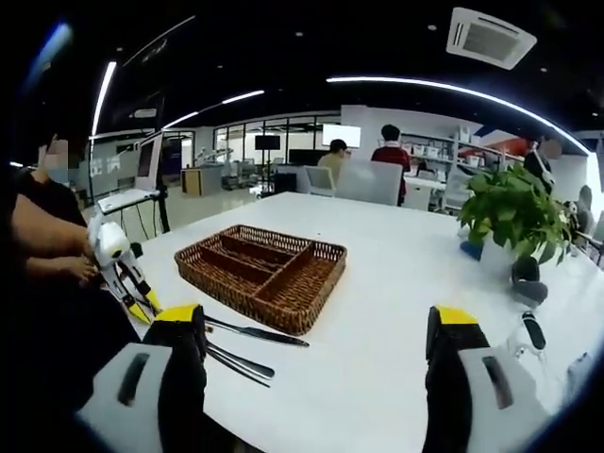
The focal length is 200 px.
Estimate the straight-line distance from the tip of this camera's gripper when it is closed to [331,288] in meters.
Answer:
0.26

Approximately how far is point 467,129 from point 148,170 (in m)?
4.76

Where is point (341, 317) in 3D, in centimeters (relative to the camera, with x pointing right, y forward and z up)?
(5.0, 32.5, -17.2)

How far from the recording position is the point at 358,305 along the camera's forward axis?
0.35 meters

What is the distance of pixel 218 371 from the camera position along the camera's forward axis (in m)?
0.20

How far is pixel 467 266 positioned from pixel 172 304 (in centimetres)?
77.5

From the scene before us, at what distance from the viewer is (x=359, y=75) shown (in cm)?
268.7

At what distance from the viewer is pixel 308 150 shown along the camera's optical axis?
182.16 inches

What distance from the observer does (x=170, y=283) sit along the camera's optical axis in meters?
0.36

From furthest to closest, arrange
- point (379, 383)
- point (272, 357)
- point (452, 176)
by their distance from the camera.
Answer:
1. point (452, 176)
2. point (272, 357)
3. point (379, 383)

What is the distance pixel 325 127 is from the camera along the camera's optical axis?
2733 mm

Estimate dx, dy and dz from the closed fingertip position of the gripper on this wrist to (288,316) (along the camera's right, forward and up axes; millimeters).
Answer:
(-48, 143, -86)

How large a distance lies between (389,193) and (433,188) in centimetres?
176.9

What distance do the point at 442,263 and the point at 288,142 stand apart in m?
5.13

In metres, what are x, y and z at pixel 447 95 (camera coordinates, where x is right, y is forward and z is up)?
(2.768, 2.778, 2.581)

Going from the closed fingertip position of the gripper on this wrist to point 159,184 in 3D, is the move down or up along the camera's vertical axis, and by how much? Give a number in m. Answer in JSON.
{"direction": "up", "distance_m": 0.222}

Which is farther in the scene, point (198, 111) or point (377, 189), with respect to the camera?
point (198, 111)

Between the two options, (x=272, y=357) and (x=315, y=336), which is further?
(x=315, y=336)

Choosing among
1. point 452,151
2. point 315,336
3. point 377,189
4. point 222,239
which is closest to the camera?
point 315,336

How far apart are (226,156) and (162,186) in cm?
472.7

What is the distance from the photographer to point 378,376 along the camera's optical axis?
0.671 ft

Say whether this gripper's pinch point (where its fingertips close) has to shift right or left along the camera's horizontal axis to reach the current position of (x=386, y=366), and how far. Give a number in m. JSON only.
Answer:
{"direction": "right", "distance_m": 0.095}

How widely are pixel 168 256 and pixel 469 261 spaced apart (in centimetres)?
93.3

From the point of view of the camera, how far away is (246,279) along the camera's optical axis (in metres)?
0.41

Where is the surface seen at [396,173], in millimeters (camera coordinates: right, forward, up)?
(524, 1148, 301)

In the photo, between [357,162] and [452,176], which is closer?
[357,162]

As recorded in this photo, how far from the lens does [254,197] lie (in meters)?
4.20
